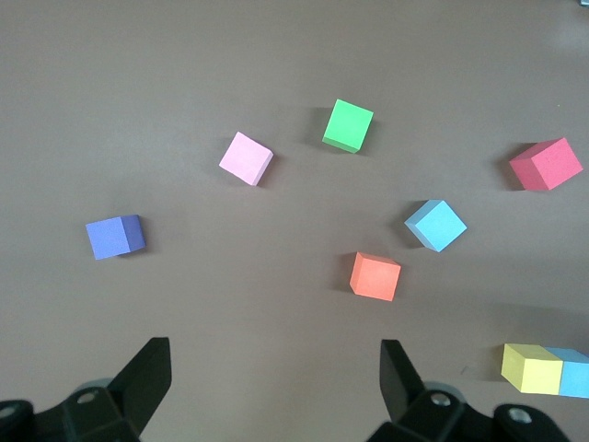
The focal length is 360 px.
Where in the image can you see a pink cube? -> column 246, row 159
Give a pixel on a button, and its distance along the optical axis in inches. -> I can't tell, because I don't see any button.
How far away does the purple block at column 116, row 236 sit from the point where this was shot? -> Depth: 22.7 in.
If I'm looking through this camera, how far away is pixel column 111, row 284? -> Close to 25.3 in.
So how far away from us is the orange block in this picture? -> Its depth is about 22.6 in.
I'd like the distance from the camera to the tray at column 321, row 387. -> I can't tell, because I don't see any tray.
Is pixel column 38, row 17 less than 40 in away from where the picture was taken? Answer yes or no. -> Yes.
At which pixel can you see a red cube, and how far away, in inches? -> column 548, row 165, 21.8 in
